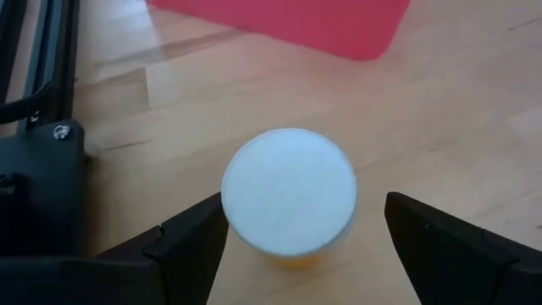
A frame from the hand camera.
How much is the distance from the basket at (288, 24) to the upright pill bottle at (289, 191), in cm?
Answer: They're about 17.0 centimeters apart.
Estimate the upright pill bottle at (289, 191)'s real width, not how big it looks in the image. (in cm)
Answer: That'd be about 4.3 centimeters.
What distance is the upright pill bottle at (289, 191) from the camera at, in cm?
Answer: Depth: 8.6 centimeters.
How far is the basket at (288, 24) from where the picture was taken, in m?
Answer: It's roughly 0.213 meters from the lens.
